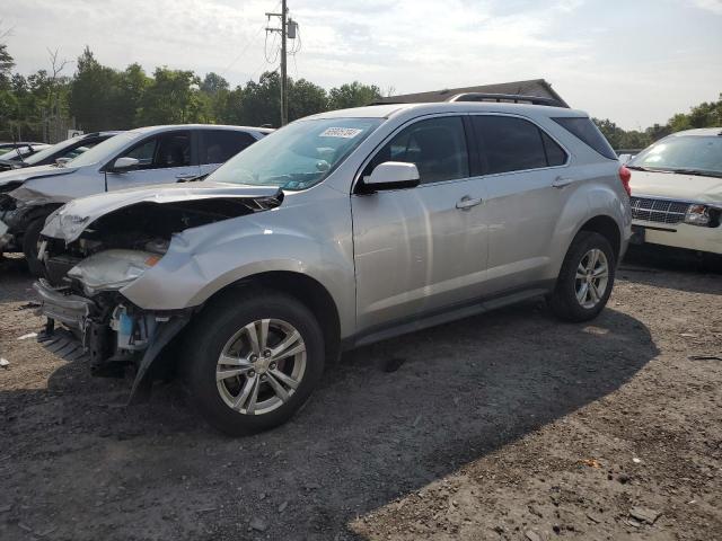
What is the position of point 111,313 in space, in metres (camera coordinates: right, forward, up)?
(-1.31, 3.00, -0.23)

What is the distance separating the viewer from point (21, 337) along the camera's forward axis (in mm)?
4766

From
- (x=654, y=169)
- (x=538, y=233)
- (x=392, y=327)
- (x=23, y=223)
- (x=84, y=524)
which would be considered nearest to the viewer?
(x=84, y=524)

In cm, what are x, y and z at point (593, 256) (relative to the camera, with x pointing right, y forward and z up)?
(205, 502, 12)

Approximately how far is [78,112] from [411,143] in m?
67.9

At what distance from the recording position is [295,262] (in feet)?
10.4

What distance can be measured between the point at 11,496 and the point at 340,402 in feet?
5.89

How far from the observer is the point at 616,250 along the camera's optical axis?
5.32m

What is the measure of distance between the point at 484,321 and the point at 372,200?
2.18 m

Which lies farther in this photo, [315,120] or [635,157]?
[635,157]

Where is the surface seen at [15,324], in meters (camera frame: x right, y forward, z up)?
(-3.12, 5.15, -0.48)

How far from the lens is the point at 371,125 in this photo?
3834 mm

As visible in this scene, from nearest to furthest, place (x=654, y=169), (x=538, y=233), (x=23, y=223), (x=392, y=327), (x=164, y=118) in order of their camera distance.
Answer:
(x=392, y=327), (x=538, y=233), (x=23, y=223), (x=654, y=169), (x=164, y=118)

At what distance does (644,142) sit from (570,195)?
7808 centimetres

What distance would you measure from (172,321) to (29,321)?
10.2 ft

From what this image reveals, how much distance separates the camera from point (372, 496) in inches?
105

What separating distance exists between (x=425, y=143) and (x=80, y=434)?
282cm

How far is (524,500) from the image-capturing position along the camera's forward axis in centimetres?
265

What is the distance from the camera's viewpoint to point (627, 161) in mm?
8812

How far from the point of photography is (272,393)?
329 centimetres

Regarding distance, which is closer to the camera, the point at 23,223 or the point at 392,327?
the point at 392,327

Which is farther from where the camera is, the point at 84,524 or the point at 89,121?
the point at 89,121

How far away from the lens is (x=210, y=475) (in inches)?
112
